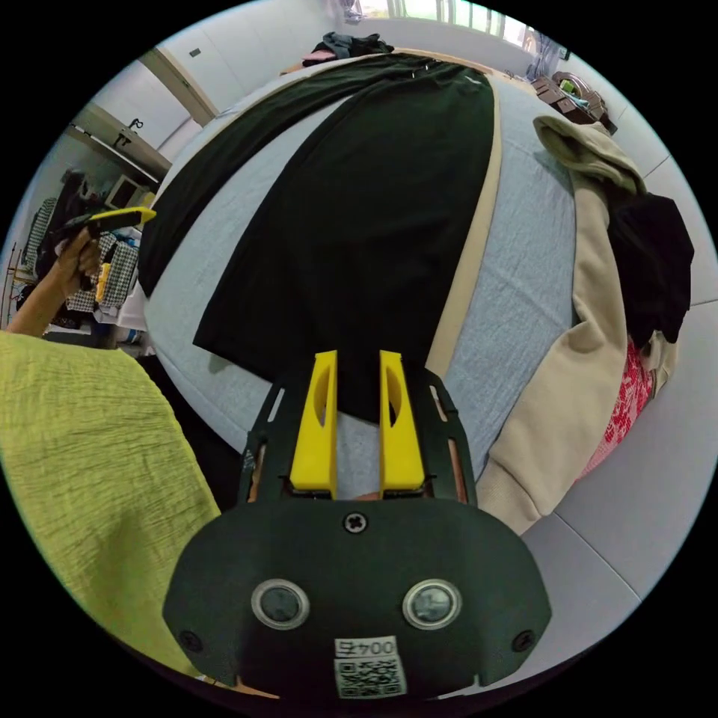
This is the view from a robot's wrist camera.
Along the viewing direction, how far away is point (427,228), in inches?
8.8

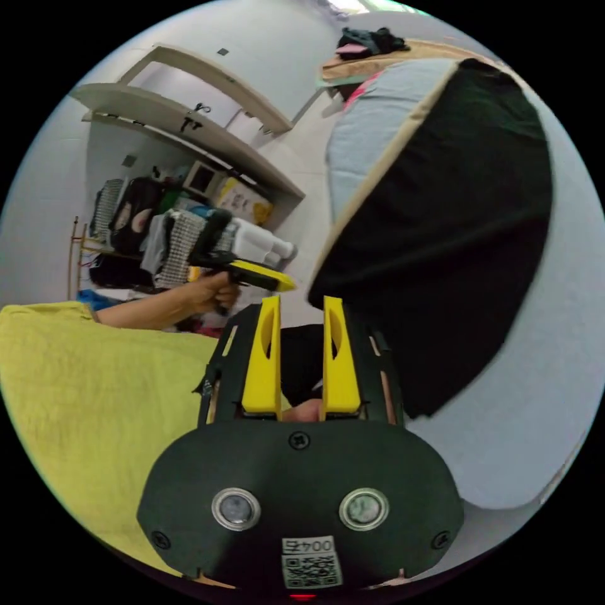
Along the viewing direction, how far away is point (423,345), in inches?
8.3

